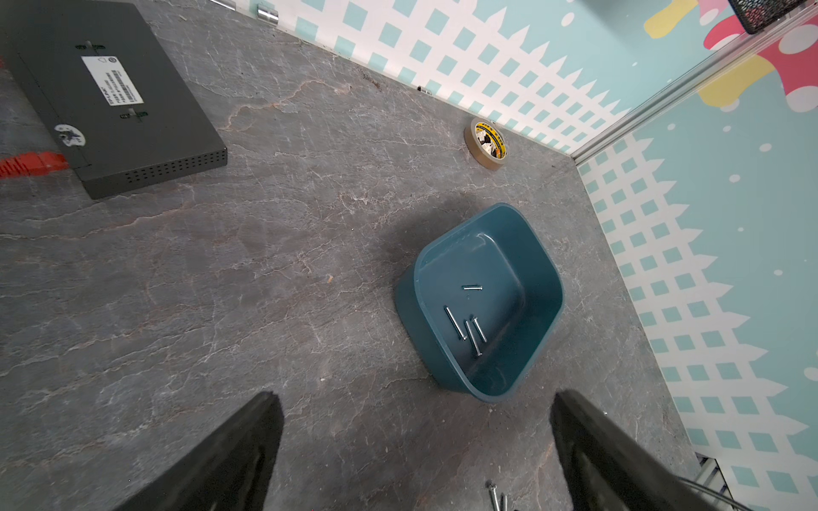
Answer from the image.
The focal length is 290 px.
What left-right and up-down translation of the end effector aligns it with the black box at [92, 68], leaving depth alone? The lateral and vertical move bringing the gripper in line with the black box at [92, 68] is 25.3 cm to the left and 10.5 cm up.
